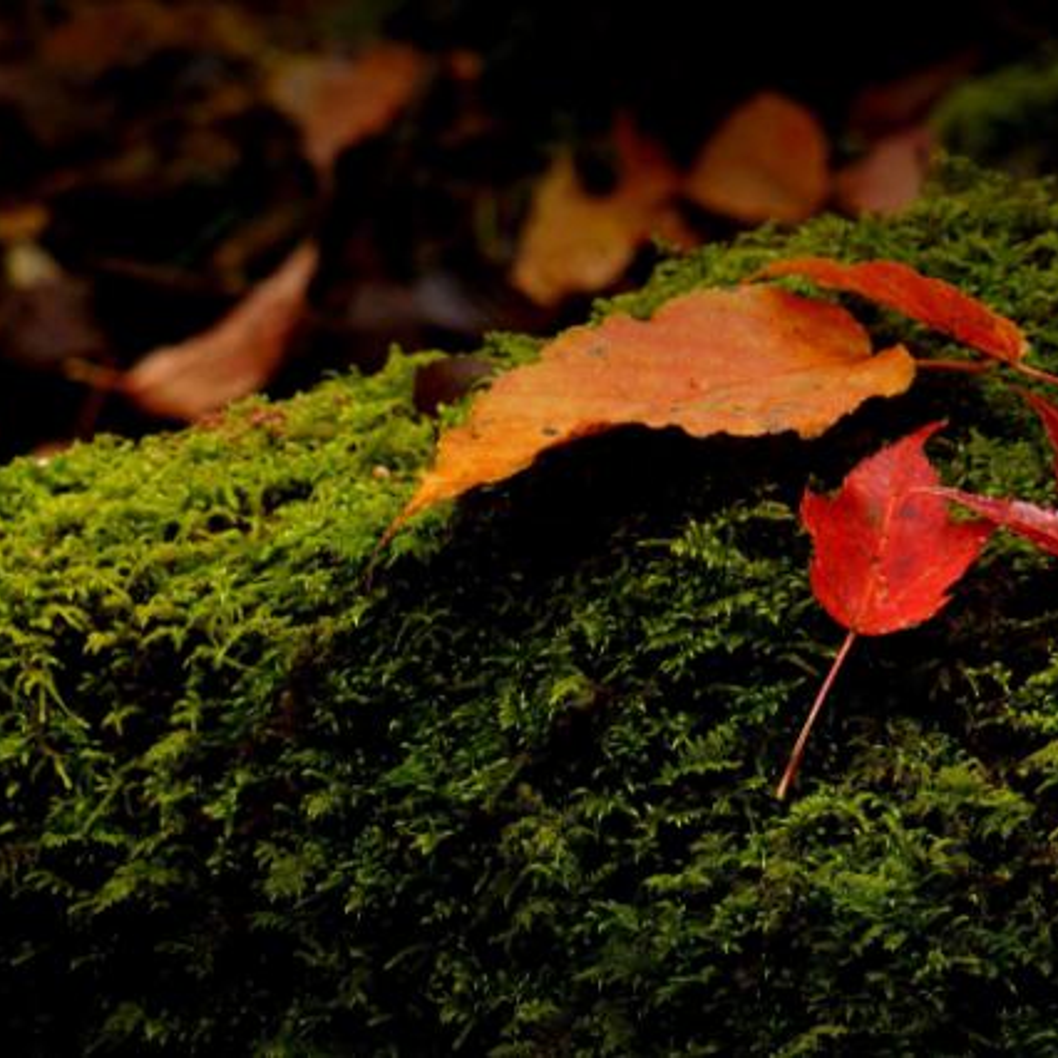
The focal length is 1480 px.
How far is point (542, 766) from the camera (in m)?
0.24
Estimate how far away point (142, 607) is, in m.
0.27
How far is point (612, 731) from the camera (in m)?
0.24
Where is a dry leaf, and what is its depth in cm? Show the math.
Position in the image: (671, 381)
Endpoints: (443, 435), (900, 351)
Size in the image = √((900 − 443)² + (435 − 351)²) = 465 px
Physical size ≈ 8.2 cm
Distance = focal length × physical size ÷ size in the image = 1480 × 8.2 ÷ 465 = 26.1 cm
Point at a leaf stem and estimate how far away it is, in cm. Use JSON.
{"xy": [1039, 378], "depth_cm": 27.4}
